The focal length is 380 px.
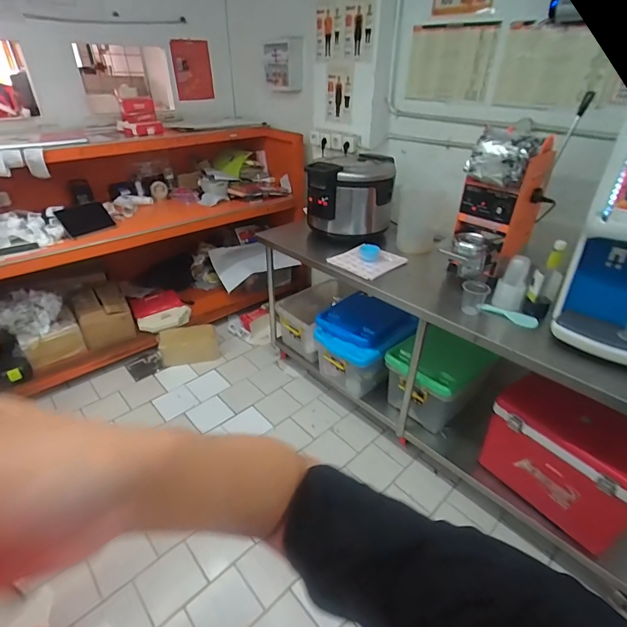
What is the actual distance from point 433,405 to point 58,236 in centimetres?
201.1

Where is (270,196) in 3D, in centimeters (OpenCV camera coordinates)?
(-28.8, -79.1, 254.0)

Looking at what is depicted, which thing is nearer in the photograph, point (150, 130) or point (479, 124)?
point (479, 124)

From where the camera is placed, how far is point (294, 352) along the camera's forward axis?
2.256 metres

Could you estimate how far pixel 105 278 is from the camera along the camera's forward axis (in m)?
2.531

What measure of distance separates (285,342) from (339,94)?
4.641ft

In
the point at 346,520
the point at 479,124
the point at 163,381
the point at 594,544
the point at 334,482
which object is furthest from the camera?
the point at 163,381

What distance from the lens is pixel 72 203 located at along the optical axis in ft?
7.570

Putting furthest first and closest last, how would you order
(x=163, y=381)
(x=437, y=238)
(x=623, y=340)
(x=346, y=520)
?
(x=163, y=381) → (x=437, y=238) → (x=623, y=340) → (x=346, y=520)

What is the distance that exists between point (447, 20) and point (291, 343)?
1730 mm

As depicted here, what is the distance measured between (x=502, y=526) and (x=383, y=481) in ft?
1.725

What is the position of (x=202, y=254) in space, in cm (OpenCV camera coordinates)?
(-83.1, -44.5, 281.4)

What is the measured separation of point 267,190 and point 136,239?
88.6 cm

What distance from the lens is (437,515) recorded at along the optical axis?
1.624 meters

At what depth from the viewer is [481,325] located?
1379mm

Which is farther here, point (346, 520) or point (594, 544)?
point (594, 544)

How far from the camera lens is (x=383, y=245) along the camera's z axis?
6.633 ft

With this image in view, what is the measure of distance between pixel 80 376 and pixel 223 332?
0.893 metres

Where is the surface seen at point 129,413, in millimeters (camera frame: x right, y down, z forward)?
(-992, 541, 2027)

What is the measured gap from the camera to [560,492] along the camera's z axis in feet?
4.316

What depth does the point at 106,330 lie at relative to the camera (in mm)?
2242

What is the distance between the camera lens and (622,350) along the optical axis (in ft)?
3.449

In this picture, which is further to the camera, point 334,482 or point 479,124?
point 479,124
